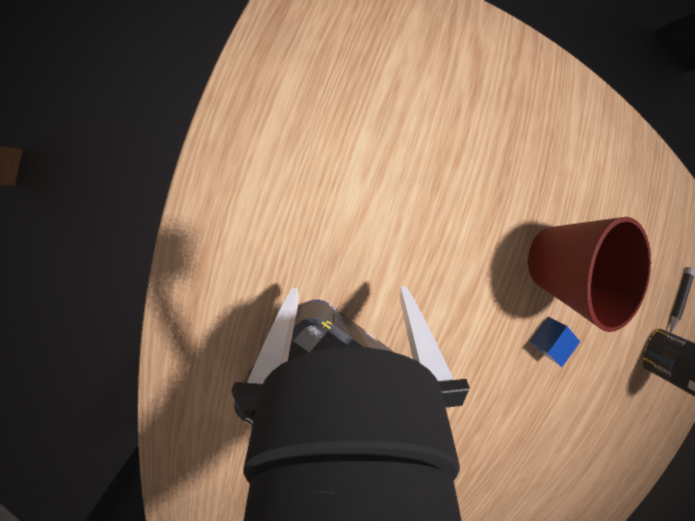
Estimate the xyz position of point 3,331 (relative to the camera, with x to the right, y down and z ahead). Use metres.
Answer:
(-2.013, 0.417, 1.013)

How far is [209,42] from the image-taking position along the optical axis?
3.024 feet

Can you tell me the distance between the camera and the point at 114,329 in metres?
1.059

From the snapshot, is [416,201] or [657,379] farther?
[657,379]

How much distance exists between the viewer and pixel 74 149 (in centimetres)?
93.4

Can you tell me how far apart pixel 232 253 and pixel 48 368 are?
1.831 m

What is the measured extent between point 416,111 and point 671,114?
91.89 inches

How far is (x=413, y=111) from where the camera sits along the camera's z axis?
196 mm

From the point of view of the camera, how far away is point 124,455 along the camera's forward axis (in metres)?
1.157

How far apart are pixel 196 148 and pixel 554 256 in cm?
25.4

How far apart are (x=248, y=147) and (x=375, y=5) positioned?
0.145 meters

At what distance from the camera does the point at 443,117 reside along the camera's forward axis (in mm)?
198

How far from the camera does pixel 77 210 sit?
3.199ft

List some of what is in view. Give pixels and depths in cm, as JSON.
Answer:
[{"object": "block", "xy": [555, 341], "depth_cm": 20.2}, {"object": "marker", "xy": [682, 296], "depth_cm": 23.0}, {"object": "can", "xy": [671, 359], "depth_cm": 19.9}, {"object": "cup", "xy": [613, 274], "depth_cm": 17.5}]

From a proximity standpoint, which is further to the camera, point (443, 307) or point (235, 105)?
point (443, 307)

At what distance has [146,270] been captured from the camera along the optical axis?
1.035 m

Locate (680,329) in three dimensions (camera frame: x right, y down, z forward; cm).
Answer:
(45.8, 9.5, 25.1)

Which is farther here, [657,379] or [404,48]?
[657,379]
